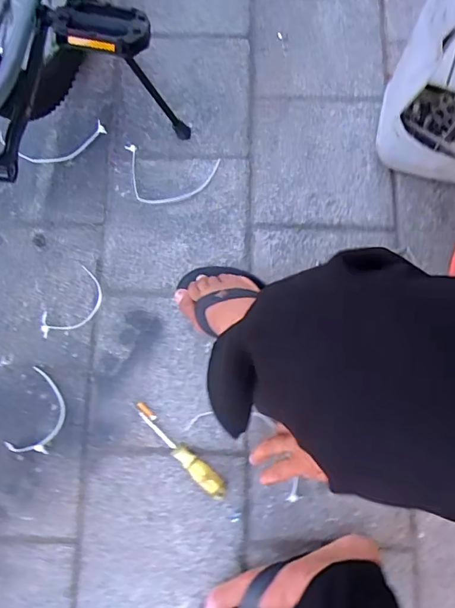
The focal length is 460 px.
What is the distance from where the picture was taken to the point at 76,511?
690mm

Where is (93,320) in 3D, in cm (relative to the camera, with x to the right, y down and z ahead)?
(-22.0, 2.7, 74.9)

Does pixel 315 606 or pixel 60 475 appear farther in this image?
pixel 60 475

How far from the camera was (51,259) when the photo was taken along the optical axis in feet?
2.50

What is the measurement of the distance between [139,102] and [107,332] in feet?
1.36

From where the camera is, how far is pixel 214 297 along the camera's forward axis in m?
0.68

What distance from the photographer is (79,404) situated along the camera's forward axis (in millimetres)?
721

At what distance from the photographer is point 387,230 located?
0.78 metres

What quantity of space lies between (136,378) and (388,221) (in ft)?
1.63

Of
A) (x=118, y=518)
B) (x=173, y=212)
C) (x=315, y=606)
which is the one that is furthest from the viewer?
(x=173, y=212)

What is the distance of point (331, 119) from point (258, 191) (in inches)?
7.60

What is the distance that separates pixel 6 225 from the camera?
30.41 inches

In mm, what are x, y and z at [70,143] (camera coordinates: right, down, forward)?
(-273, -278, 792)

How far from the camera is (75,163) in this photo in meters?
0.78

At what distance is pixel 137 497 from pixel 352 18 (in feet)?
2.97

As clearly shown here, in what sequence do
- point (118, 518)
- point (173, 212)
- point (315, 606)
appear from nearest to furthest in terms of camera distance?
1. point (315, 606)
2. point (118, 518)
3. point (173, 212)

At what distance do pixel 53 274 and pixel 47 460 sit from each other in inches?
11.60

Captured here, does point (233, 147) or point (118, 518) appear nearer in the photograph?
point (118, 518)

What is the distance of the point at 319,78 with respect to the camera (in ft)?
2.68

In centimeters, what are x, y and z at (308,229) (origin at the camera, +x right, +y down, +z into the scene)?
(13.8, -12.7, 77.8)

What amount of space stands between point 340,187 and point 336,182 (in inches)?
0.44

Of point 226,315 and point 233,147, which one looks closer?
point 226,315

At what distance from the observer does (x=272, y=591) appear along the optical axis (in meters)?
0.61
